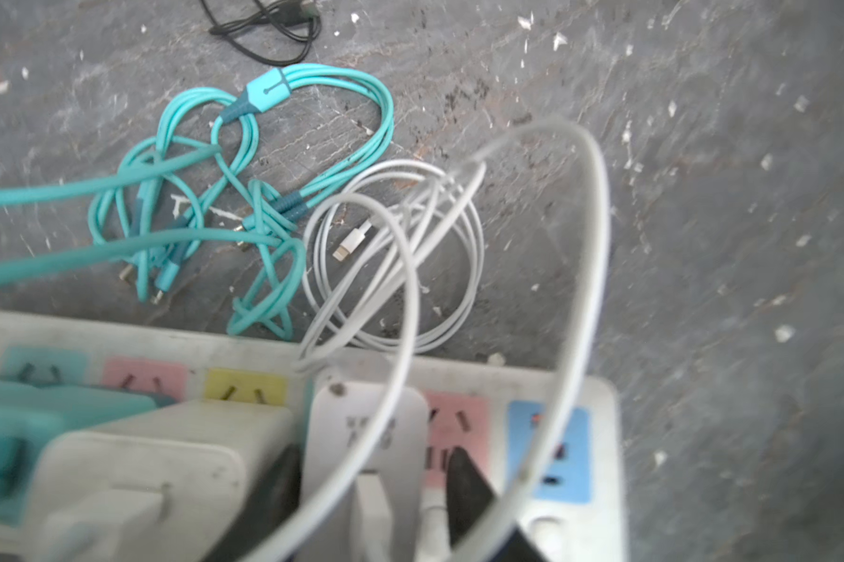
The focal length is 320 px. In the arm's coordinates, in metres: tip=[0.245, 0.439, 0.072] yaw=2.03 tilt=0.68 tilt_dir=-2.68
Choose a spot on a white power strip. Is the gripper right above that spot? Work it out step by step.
White power strip: pixel (585, 507)
Going straight down, the gripper lands at: (374, 415)
Error right in the image ≈ 0.078 m
Error up in the image ≈ -0.024 m
Image right, in the arm's axes = (cos(yaw), sin(yaw)) = (cos(2.03), sin(2.03)) = (-0.443, 0.896)
Image up, in the arm's axes = (-sin(yaw), cos(yaw)) = (-0.896, -0.443)
Move = error right · image right + error up · image up = 0.078 · (-0.443, 0.896) + (-0.024) · (-0.896, -0.443) = (-0.013, 0.081) m
New position = tip + move = (0.245, 0.439) + (-0.013, 0.081) = (0.232, 0.520) m
Distance to move = √((-0.013)² + 0.081²) = 0.082 m
Lined up (within 0.02 m)? 0.082 ≥ 0.02, so no
